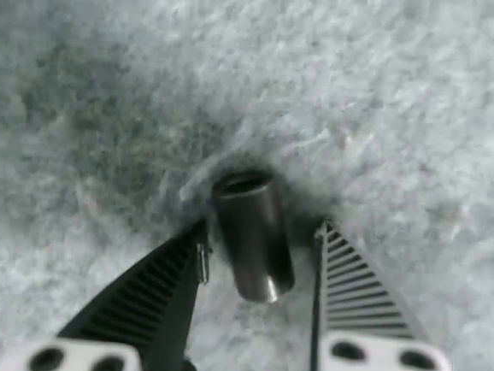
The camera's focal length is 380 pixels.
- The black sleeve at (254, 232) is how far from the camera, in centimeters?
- 10 centimeters
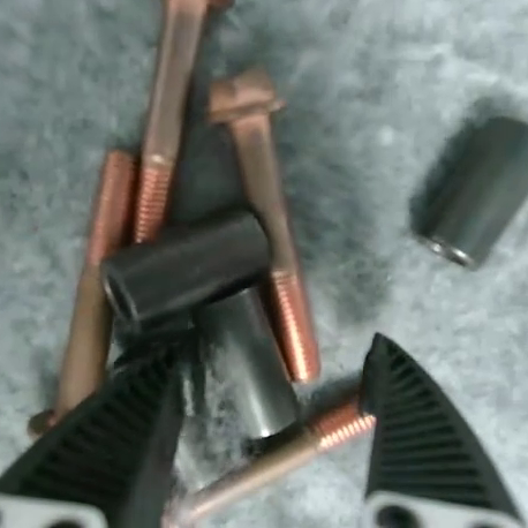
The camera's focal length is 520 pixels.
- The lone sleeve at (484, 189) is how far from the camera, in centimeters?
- 12 centimeters
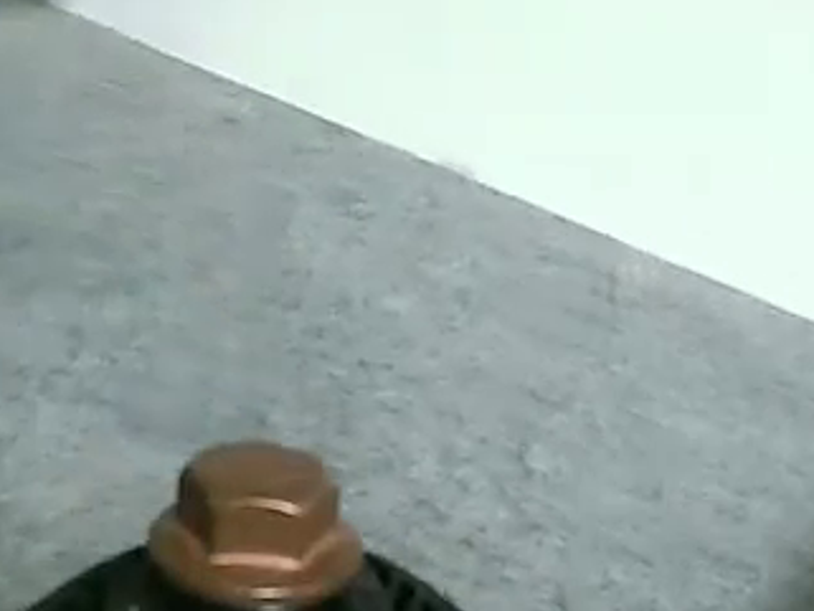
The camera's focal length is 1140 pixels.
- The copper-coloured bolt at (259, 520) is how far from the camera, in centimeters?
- 11 centimeters
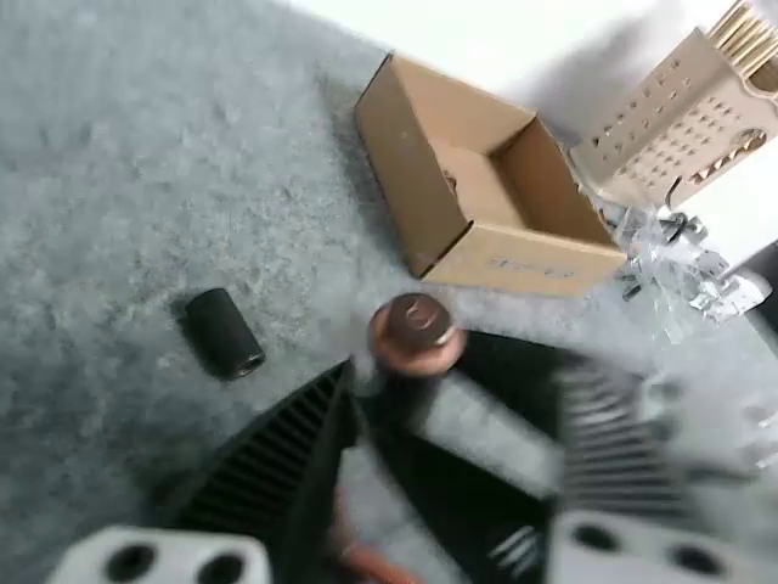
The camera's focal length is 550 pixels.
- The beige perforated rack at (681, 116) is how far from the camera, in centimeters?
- 55 centimeters
